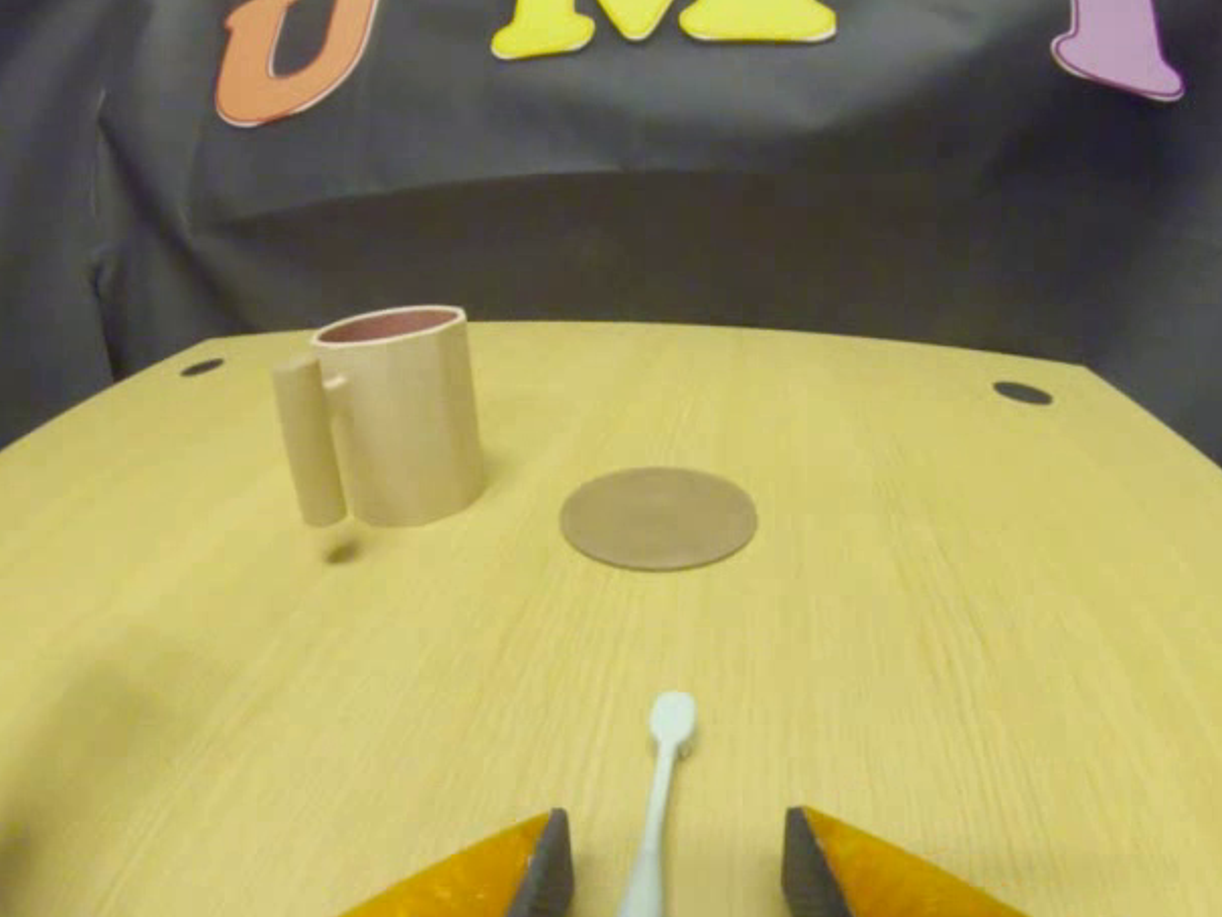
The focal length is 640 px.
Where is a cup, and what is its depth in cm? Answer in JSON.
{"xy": [377, 405], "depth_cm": 26.8}
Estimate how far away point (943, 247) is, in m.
0.56
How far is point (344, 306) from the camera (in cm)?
69.7
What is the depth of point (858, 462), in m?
0.38
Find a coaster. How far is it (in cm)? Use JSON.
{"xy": [646, 517], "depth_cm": 31.8}
